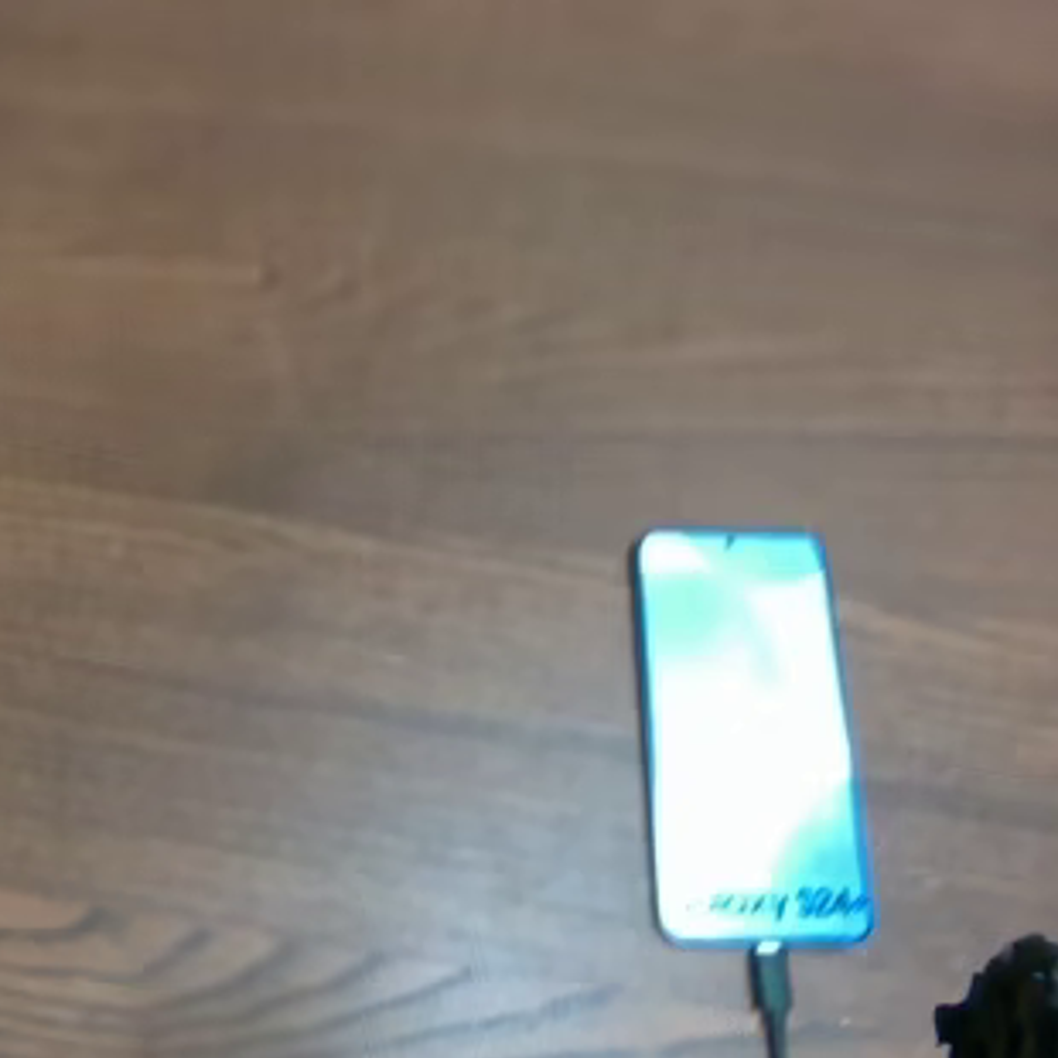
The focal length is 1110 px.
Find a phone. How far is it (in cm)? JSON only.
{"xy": [759, 851], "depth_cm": 39.7}
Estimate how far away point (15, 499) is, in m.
0.45
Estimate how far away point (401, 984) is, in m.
0.39
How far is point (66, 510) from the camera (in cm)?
45.0
